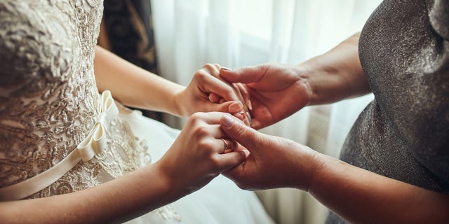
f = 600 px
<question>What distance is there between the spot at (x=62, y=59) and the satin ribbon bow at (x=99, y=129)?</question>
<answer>16.2 cm</answer>
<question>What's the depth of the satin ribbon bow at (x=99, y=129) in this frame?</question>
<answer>79.0 cm</answer>
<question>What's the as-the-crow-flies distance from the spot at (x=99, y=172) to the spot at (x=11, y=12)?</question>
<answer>26.6 cm</answer>
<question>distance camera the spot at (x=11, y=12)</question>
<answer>61.7 cm</answer>
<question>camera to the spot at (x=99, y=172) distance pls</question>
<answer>80.3 cm</answer>
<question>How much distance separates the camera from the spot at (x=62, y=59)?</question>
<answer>64.9 cm</answer>
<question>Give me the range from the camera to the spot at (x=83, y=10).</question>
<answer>69.3 cm</answer>
